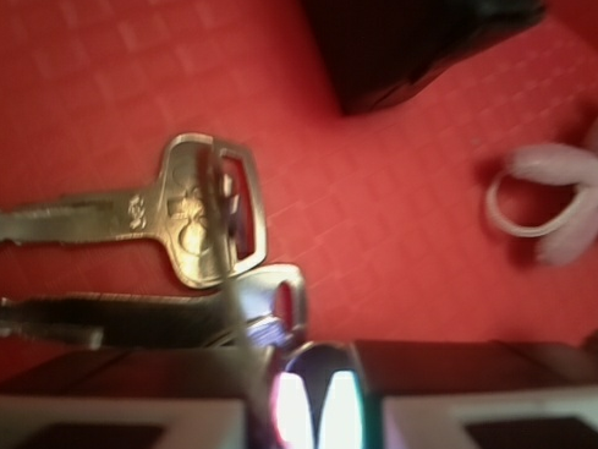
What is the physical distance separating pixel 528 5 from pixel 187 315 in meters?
0.080

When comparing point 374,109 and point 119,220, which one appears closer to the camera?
point 119,220

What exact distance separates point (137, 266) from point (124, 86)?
0.036 m

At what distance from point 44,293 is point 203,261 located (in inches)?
1.11

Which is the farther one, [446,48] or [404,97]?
[404,97]

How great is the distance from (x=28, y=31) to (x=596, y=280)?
6.42 inches

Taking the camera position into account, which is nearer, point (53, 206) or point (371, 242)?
point (53, 206)

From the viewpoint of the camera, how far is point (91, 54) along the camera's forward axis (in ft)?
0.255

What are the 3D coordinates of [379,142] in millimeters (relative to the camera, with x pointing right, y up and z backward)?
(20, 20, -98)

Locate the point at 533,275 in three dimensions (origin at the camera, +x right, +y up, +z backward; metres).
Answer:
(0.066, -0.015, -0.111)

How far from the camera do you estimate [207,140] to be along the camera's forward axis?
8.2 cm

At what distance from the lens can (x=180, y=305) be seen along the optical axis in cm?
7.6

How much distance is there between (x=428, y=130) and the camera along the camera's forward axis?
10.4 cm

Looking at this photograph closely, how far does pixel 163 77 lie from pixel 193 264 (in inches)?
1.53

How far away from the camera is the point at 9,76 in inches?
2.83

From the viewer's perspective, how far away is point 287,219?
8.7cm

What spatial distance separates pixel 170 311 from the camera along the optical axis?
76 mm

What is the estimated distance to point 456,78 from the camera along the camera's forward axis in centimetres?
11.1

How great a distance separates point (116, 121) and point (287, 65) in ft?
0.130

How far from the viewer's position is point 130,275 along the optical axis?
7.5 centimetres

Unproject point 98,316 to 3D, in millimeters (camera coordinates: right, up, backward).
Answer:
(-36, -16, -71)
